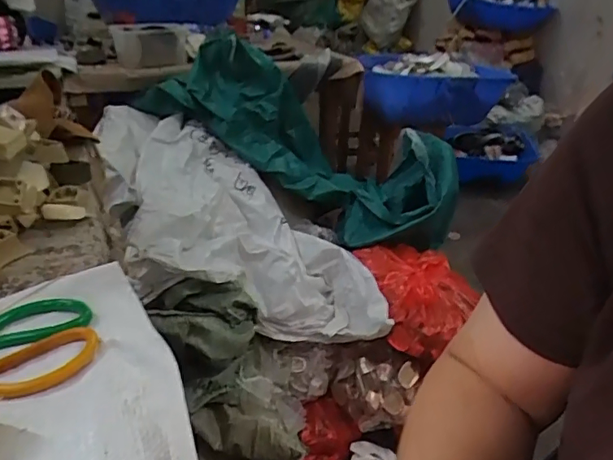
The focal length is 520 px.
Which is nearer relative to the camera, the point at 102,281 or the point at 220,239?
the point at 102,281

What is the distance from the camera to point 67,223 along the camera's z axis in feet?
1.937

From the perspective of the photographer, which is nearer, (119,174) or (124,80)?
(119,174)

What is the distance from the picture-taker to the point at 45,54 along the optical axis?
4.607ft

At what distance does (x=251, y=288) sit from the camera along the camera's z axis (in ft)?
3.485

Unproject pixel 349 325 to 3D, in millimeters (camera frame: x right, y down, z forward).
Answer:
(93, 204, 1103)

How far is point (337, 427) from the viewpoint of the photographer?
116.2 cm

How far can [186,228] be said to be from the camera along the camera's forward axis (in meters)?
1.003

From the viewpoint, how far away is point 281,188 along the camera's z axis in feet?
4.542

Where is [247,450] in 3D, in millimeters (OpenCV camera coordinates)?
(-108, 403, 941)

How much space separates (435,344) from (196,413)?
1.723 feet

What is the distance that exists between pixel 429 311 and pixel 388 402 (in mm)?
217

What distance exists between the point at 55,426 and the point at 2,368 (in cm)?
8.1

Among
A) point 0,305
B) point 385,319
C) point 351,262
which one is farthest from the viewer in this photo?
point 351,262

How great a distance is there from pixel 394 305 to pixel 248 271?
0.335 m

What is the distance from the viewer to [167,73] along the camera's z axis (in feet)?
4.669

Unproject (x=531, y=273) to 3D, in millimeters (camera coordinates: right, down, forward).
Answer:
(126, 24, 289)

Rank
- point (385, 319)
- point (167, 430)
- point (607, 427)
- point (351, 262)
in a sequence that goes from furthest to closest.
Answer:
point (351, 262) → point (385, 319) → point (167, 430) → point (607, 427)

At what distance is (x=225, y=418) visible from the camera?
3.094 ft

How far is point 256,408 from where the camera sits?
101.4cm

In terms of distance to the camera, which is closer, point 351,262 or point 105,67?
point 351,262

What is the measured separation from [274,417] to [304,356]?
0.146m

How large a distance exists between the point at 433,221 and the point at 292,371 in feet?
1.822
